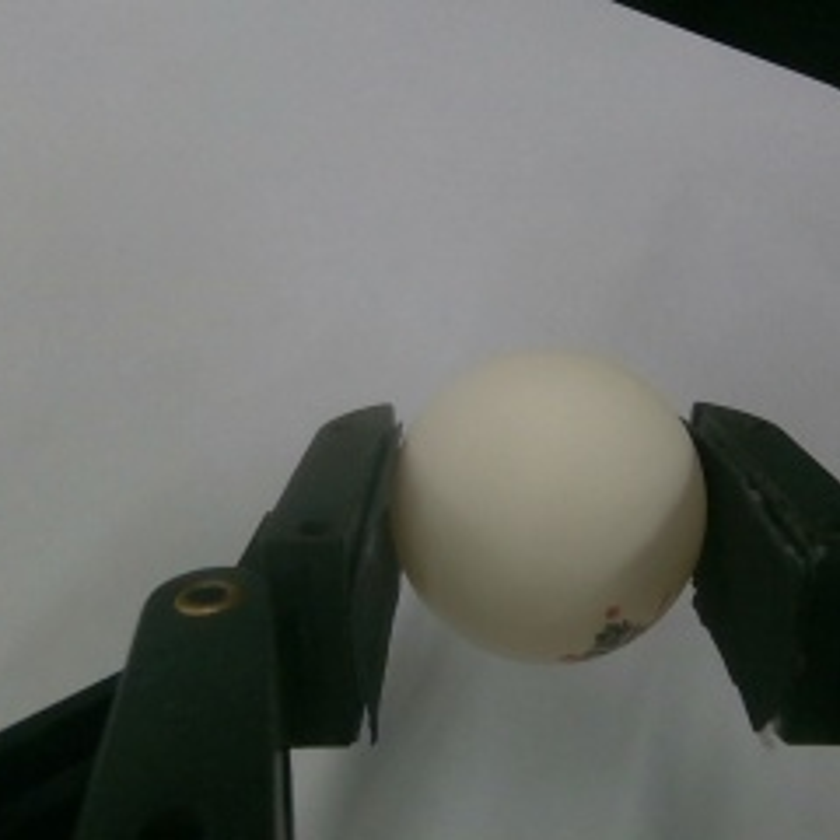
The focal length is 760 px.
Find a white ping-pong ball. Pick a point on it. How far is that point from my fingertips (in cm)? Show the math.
Where the fingertips would meet: pixel (538, 463), depth ≈ 11.2 cm
White ping-pong ball: pixel (551, 509), depth ≈ 6.8 cm
Forward = object depth - fingertip depth = 6.8 - 11.2 = -4.4 cm
Right of the fingertips ≈ -0.3 cm
Down from the fingertips ≈ 0.1 cm
Total distance = √(forward² + right² + down²) = √((-4.4)² + (-0.3)² + 0.1²) = 4.4 cm
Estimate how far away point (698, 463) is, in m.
0.080
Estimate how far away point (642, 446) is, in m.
0.072
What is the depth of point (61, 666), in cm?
12.5
